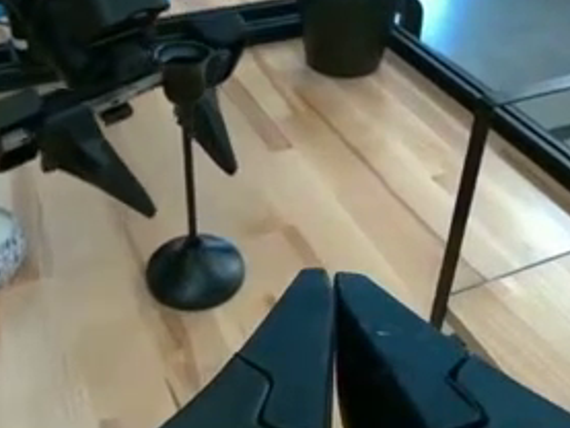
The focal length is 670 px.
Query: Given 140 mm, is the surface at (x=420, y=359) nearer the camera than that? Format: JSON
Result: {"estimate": true}
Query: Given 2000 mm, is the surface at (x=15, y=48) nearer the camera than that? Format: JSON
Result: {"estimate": true}
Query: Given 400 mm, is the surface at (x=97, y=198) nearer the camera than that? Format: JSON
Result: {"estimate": false}
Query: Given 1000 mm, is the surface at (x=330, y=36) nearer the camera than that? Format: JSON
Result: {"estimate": true}
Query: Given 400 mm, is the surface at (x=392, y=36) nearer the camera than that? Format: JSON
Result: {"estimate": false}
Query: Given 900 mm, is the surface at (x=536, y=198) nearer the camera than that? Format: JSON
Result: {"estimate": true}
